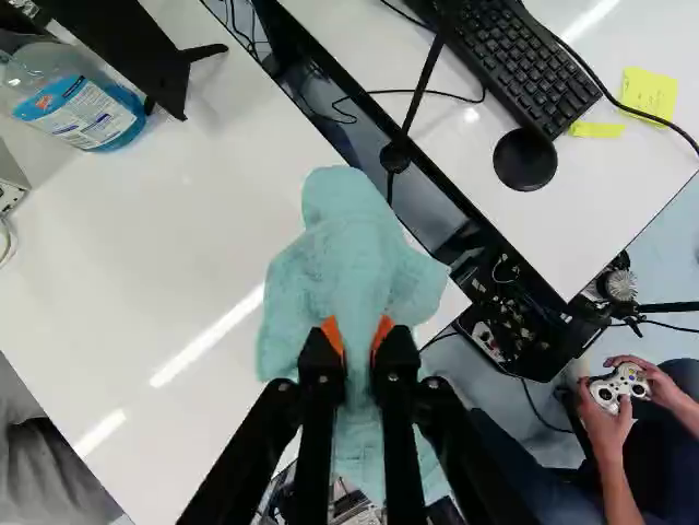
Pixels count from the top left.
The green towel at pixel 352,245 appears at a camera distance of 15.7 cm.
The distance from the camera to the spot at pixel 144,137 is 37.8 cm.
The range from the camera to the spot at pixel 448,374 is 112.5 cm.
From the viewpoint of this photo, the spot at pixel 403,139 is 35.1 cm away.
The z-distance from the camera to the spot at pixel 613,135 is 35.0 cm.
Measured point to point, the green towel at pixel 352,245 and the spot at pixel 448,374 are 113.8 cm apart.
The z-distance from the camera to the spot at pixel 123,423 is 36.9 cm.
